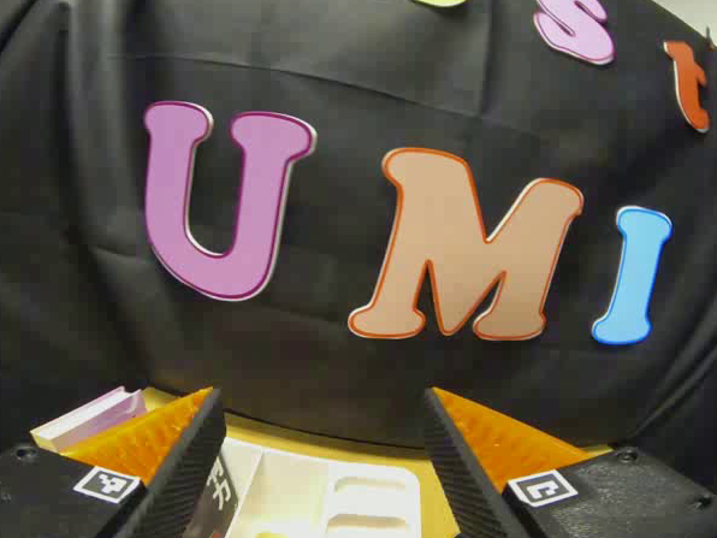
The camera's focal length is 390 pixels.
Question: How far does the pale book at 89,418 lie from the point of view of this shot? No need to be exact. Say it as you would aloud.
Answer: Twenty-eight centimetres.

Question: How far does point 529,19 lie from the point of view of this shot? No need to be exact. Say it as you would aloud.
Answer: Forty-nine centimetres.

Question: How far does point 591,299 lie from the point of view of this shot? No need to be exact. Say it as you would aloud.
Answer: Fifty-six centimetres.

Question: How far does point 540,201 lie from the point of view of this shot? No need to be exact. Say it as you would aloud.
Answer: Fifty-two centimetres.

